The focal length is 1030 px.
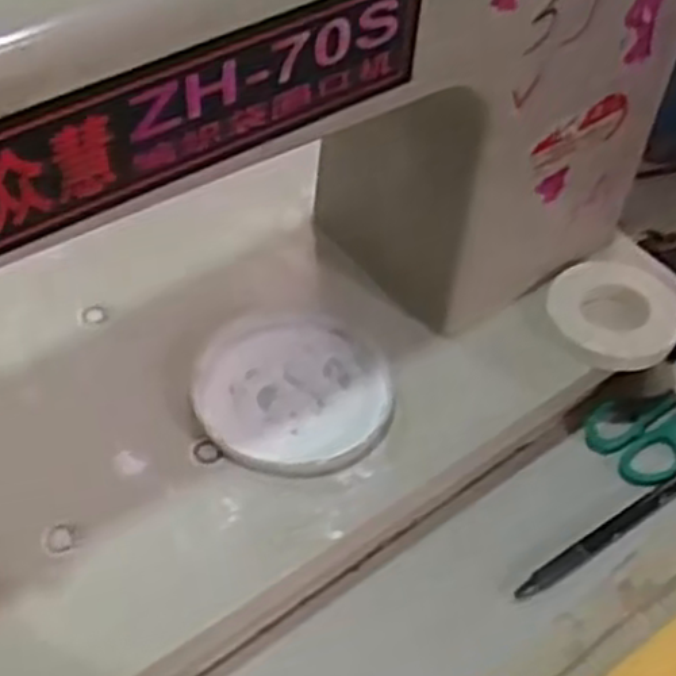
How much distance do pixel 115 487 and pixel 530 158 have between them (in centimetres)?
23.0

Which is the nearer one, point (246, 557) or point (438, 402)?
point (246, 557)

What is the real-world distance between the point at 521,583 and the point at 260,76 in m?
0.280

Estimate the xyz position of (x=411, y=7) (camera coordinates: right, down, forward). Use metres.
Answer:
(0.024, -0.108, 0.343)

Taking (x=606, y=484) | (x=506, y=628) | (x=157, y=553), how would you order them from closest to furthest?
(x=157, y=553) → (x=506, y=628) → (x=606, y=484)

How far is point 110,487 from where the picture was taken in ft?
1.450

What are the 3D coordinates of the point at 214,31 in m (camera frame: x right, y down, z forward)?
(-0.035, -0.087, 0.295)

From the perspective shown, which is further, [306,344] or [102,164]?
[306,344]

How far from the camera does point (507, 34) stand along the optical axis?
0.385 meters

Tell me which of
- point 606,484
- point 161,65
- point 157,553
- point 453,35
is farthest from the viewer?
point 606,484

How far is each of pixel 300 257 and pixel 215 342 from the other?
0.085 m

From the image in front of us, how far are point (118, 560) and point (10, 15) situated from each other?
23.5 centimetres

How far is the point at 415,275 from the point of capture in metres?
0.501

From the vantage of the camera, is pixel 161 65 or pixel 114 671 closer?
pixel 161 65

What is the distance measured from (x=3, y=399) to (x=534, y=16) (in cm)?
28.0

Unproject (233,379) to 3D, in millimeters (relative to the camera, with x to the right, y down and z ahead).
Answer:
(-50, 19, 484)

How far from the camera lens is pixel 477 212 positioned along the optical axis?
45.6 cm

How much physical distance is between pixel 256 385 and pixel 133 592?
0.117 meters

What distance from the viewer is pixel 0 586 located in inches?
16.07

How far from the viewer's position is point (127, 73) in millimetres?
284

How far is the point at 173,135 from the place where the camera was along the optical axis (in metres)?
0.312

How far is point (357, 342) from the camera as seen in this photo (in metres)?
0.503

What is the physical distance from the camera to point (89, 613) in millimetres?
405
